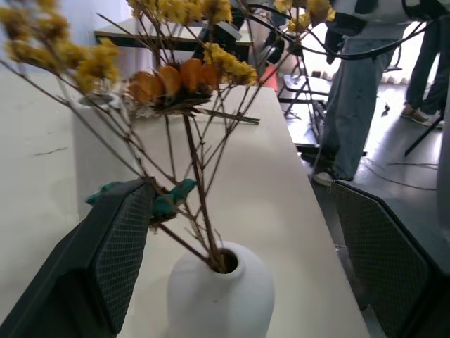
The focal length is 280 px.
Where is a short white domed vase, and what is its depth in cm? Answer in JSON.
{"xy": [211, 304], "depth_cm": 16.4}
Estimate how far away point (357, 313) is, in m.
0.256
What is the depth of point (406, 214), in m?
0.070
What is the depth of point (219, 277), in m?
0.169
